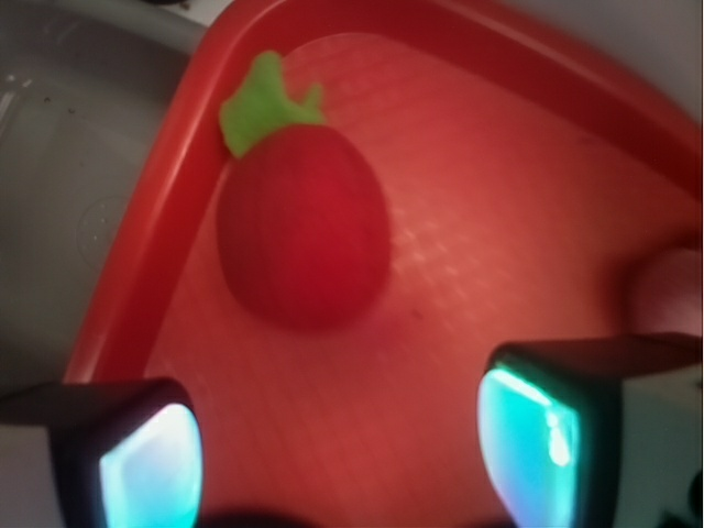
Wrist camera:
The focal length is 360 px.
How far does the camera sit from the point at (x=503, y=267)?
12.7 centimeters.
From where this photo was taken, how far away is the point at (x=580, y=141)?
13.1 centimeters.
Along the viewing direction, how far away is the point at (x=473, y=237)?
12.7 centimeters.
how far away is the point at (x=224, y=502) from the camera in this shot
11.8 centimeters.
